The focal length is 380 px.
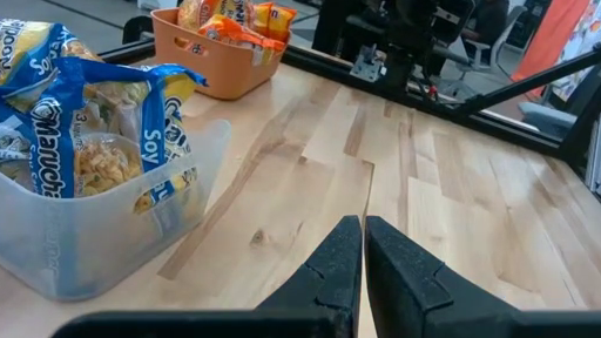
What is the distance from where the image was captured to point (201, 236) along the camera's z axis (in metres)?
0.281

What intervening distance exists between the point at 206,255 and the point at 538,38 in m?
4.686

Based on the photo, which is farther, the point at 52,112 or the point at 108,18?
the point at 108,18

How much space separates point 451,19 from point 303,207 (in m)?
0.356

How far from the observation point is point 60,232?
0.629 feet

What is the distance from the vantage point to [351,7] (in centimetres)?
108.2

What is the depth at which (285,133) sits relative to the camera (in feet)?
1.468

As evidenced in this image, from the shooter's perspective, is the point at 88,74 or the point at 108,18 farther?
the point at 108,18

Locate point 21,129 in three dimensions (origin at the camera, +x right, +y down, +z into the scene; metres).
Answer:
(-0.154, -0.022, 0.221)

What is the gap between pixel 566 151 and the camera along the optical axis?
675 millimetres

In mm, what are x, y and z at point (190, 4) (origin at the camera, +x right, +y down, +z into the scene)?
(-144, -218, 510)

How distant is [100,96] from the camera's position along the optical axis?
19.7 cm

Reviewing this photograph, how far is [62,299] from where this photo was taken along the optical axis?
0.217 meters

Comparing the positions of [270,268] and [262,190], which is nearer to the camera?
[270,268]

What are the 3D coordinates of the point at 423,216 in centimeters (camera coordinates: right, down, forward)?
(12.3, 4.8, 37.3)

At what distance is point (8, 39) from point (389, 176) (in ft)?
1.120

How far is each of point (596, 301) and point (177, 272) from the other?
1.189 ft

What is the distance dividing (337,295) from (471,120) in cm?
65.3

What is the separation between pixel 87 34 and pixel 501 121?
294.5 cm

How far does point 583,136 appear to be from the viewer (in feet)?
2.154

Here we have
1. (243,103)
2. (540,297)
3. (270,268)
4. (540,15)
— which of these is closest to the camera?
(270,268)

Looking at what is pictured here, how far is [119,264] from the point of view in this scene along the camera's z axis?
234mm

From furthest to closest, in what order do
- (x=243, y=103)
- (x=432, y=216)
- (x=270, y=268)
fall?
(x=243, y=103)
(x=432, y=216)
(x=270, y=268)
